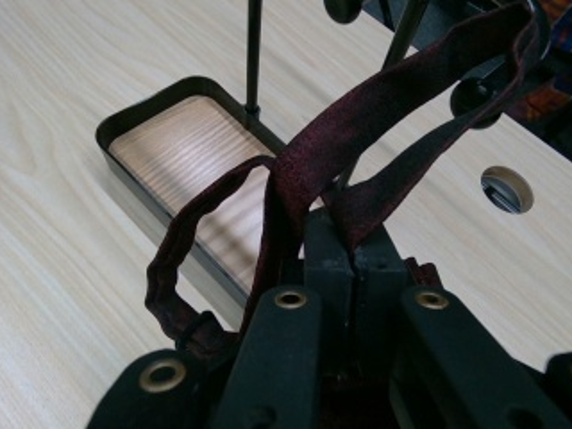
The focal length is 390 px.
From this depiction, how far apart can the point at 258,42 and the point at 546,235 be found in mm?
273

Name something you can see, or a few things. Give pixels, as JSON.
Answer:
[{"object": "dark red fabric band", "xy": [347, 134]}]

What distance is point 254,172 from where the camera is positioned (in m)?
0.29

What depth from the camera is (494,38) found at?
10.6cm

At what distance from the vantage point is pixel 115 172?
0.908 feet

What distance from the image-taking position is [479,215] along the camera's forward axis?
1.022 ft

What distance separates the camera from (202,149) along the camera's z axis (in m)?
0.29

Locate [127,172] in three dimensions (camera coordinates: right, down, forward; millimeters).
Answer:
(-101, -27, 253)

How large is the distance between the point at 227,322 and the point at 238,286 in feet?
0.09

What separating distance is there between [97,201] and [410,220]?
0.23 m

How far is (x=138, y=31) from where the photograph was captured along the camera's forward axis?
0.36 meters

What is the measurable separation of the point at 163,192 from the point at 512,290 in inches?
10.42

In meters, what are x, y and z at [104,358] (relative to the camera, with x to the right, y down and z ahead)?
(-0.104, 0.083, 0.228)

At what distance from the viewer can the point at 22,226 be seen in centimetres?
26.0

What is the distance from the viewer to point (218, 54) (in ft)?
1.18

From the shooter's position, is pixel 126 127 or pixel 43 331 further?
pixel 126 127

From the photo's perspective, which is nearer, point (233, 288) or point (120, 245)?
point (233, 288)
